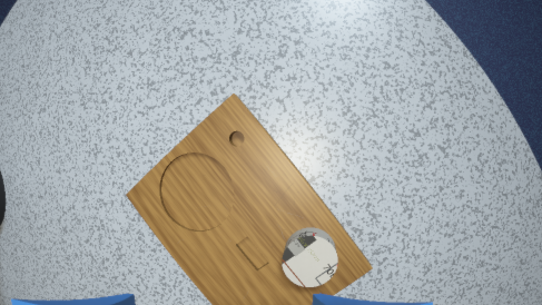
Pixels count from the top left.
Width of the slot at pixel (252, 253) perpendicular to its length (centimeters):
1.0
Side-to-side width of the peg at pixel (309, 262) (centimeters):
3.2
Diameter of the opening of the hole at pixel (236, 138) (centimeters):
0.9
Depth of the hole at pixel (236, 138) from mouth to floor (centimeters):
0.7
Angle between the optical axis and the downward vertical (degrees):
7
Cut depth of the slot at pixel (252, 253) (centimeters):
0.3
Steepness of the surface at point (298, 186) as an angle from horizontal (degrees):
1
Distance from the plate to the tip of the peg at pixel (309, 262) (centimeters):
1.7
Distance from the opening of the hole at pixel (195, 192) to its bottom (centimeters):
0.3
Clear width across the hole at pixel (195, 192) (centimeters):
5.2
